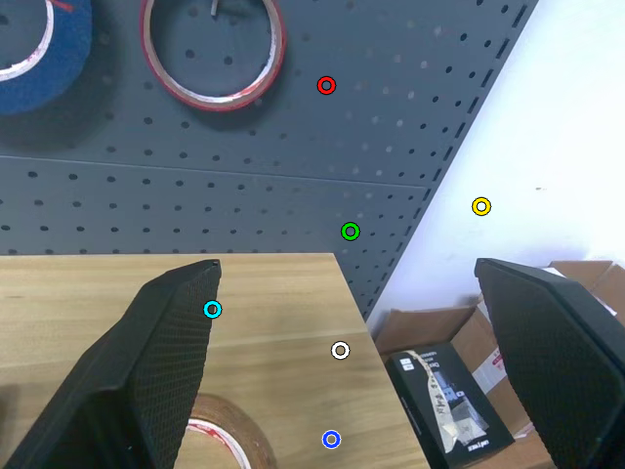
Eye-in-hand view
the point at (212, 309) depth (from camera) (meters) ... 0.097
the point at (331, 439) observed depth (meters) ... 0.264
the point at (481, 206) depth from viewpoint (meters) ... 0.482
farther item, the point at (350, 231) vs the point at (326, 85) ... point at (350, 231)
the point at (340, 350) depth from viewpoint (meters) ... 0.325
